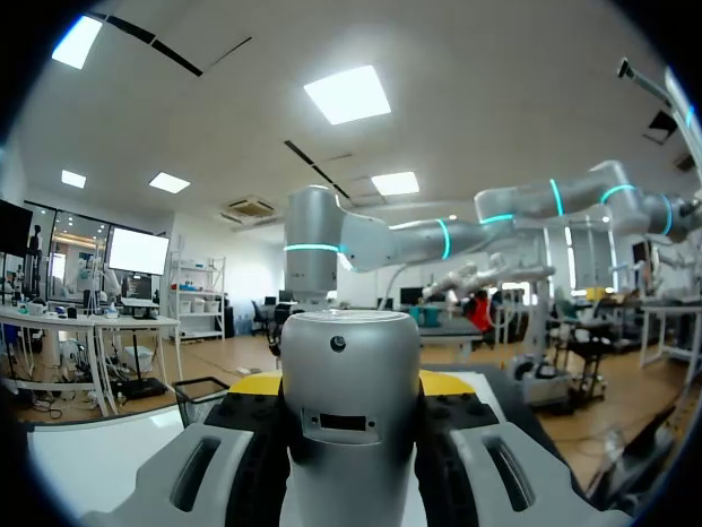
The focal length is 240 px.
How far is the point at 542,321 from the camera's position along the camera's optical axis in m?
1.609

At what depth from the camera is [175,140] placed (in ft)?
6.312

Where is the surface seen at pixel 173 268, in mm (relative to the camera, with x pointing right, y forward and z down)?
(-3536, 3819, 76)

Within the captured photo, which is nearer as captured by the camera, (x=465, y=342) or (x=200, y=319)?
(x=465, y=342)

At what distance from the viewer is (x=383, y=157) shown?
106.60 inches

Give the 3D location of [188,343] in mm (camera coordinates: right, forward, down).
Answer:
(-3072, 3566, 1472)

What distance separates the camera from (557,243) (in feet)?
12.798

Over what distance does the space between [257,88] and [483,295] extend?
4.472 m

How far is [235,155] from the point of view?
8.121 feet

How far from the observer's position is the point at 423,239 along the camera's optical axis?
1.796 ft

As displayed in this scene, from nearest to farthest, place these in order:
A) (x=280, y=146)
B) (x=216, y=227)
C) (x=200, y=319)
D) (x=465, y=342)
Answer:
(x=465, y=342)
(x=280, y=146)
(x=200, y=319)
(x=216, y=227)

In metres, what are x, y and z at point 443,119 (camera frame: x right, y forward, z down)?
(0.895, 1.911, -1.420)

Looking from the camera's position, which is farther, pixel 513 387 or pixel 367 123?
pixel 367 123

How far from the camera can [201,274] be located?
447.6cm

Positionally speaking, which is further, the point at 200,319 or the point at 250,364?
the point at 200,319

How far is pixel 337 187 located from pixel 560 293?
16.746 feet

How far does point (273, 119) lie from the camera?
1.944 meters

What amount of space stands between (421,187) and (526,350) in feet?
8.863

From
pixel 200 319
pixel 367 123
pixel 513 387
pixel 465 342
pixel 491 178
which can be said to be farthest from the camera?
pixel 200 319

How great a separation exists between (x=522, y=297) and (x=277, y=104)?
5502 mm

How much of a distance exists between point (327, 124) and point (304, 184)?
55.03 inches

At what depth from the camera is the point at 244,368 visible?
9.219 feet

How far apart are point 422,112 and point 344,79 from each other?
830 mm
